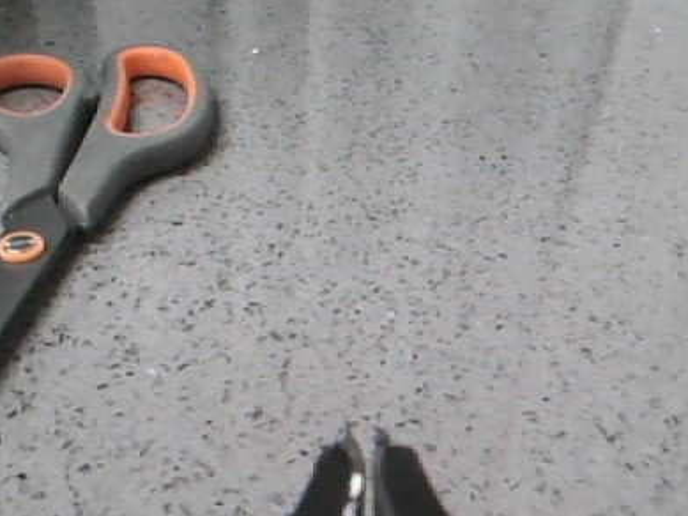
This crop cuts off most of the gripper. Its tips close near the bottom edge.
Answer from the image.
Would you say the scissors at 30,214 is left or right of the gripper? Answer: Left
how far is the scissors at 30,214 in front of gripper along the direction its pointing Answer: 0.090 metres
